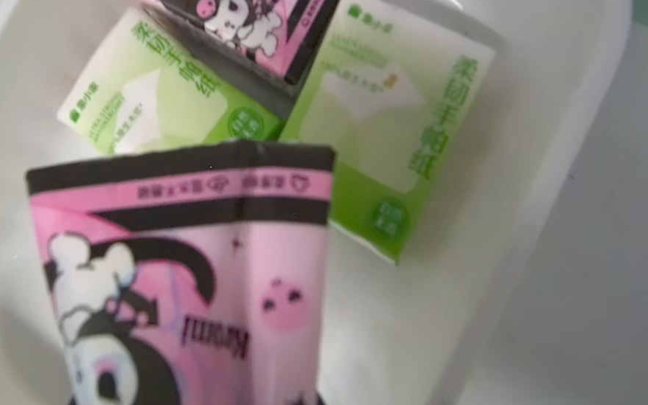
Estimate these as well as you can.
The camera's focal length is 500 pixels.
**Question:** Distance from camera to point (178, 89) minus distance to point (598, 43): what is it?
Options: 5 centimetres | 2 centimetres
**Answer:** 2 centimetres

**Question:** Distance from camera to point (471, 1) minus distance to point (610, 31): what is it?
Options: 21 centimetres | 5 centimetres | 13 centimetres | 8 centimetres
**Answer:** 5 centimetres

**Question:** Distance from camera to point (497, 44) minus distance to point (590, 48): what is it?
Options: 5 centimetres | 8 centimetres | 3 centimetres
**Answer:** 5 centimetres

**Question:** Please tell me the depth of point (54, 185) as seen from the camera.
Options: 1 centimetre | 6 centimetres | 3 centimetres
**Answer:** 6 centimetres

